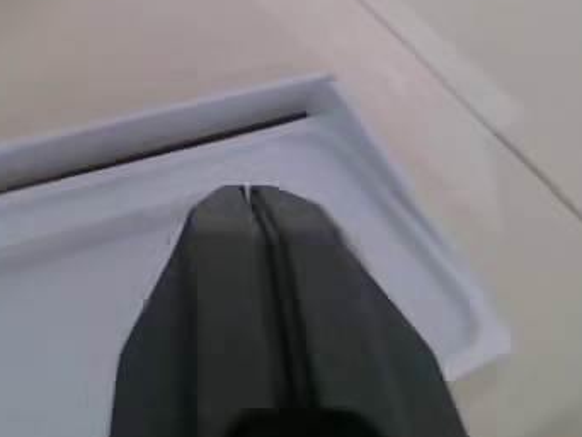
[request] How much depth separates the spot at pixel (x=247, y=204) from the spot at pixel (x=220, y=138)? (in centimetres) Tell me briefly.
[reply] About 10.8 centimeters.
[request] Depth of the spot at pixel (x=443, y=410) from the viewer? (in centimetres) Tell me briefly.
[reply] It's roughly 6.6 centimeters from the lens.
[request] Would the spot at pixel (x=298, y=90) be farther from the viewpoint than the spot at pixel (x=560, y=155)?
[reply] no
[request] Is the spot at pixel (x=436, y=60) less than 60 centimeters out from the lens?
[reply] yes
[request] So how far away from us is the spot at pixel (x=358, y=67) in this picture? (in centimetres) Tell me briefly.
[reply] I'd say 26.2 centimeters.
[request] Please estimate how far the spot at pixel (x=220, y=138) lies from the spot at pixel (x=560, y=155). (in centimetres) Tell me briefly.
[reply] ~14.8 centimeters
